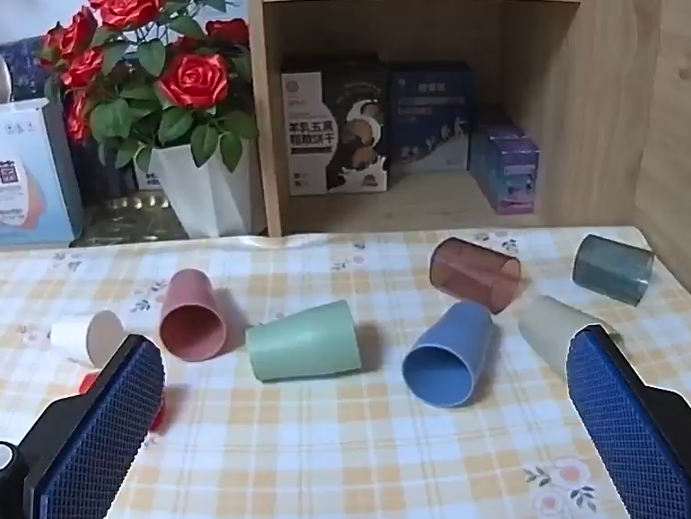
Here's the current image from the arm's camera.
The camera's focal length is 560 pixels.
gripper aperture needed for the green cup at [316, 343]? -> 0.065 metres.
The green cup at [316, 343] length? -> 0.104 metres.
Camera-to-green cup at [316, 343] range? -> 0.514 metres.
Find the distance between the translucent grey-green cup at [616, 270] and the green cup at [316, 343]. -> 0.374 metres.
